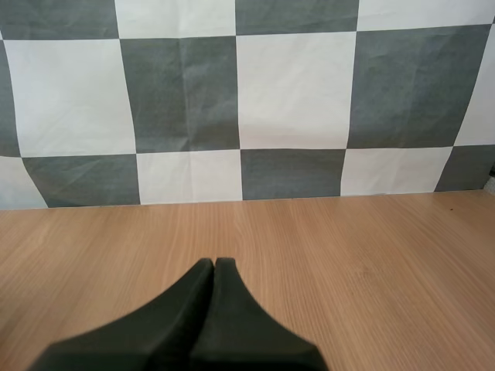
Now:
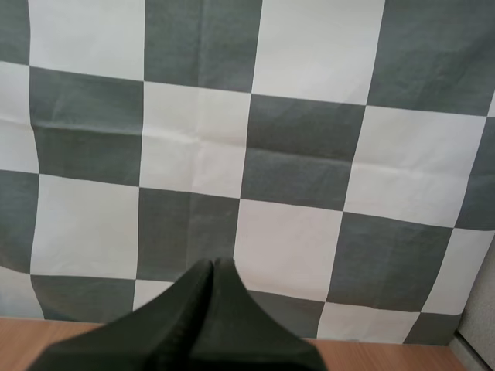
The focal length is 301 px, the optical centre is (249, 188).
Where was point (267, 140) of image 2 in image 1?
out of view
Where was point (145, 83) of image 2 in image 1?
out of view
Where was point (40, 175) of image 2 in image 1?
[5, 42]
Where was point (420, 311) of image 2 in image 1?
[453, 145]
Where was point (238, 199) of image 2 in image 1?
[234, 37]
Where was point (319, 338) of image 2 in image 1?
[343, 196]
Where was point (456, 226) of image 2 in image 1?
[494, 20]
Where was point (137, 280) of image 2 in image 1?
[137, 155]
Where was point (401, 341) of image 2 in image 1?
[433, 188]
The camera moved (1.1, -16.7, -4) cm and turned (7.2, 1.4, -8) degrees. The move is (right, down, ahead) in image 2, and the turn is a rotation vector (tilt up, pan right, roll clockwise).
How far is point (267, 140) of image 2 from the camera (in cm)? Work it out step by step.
Same point in image 1: out of view, so can't triangulate
Depth by eye: about 42.4 cm
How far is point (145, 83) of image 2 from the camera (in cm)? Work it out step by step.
Same point in image 1: out of view, so can't triangulate
Depth by eye: about 41.1 cm
